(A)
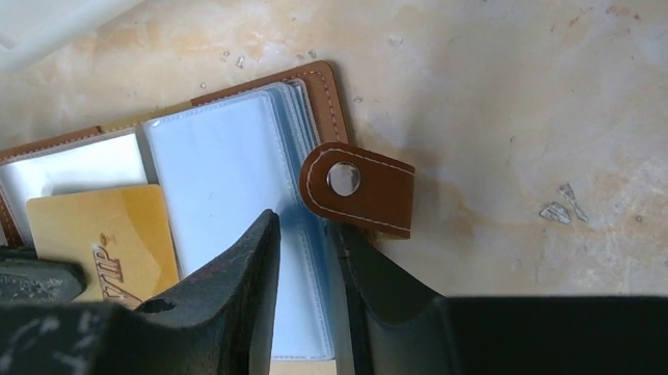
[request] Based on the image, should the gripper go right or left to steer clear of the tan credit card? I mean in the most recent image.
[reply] right
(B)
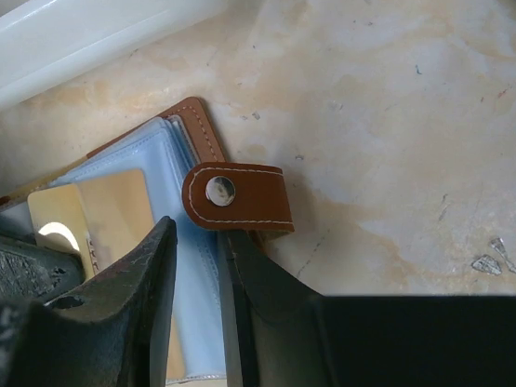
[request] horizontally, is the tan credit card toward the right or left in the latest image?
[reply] left
